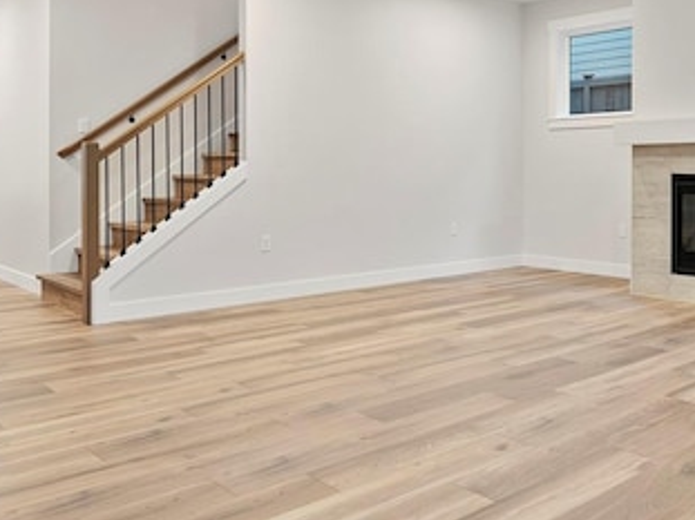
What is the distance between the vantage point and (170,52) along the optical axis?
639 centimetres

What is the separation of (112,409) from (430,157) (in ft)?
13.3

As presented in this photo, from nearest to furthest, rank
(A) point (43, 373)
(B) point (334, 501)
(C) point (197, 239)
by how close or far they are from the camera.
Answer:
(B) point (334, 501) < (A) point (43, 373) < (C) point (197, 239)

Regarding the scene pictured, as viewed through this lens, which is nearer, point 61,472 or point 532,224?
point 61,472

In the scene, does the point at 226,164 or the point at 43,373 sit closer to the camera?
the point at 43,373

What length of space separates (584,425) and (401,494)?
2.89 ft

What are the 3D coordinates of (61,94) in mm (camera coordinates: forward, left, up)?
(5988, 2172, 1303)

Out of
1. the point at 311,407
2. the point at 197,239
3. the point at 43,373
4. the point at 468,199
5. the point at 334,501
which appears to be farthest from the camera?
the point at 468,199

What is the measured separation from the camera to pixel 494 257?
723 cm

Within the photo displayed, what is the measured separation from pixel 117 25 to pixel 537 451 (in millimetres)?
5083

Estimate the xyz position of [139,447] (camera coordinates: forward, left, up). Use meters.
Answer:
(2.81, 0.70, -0.64)

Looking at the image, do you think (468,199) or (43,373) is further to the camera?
(468,199)

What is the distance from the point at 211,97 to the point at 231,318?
2445mm

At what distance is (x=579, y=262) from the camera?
6.87 meters

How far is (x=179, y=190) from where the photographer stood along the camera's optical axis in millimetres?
6364

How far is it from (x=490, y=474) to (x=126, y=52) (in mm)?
5036

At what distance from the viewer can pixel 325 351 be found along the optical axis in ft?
13.4

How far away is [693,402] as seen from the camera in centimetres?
294

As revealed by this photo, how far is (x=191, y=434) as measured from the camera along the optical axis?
9.58ft

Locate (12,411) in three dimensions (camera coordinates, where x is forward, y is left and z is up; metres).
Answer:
(3.30, 1.32, -0.59)

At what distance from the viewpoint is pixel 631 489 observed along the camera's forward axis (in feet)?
7.24

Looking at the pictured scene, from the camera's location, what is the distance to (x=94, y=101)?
614 cm

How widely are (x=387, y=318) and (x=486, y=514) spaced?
9.33 ft
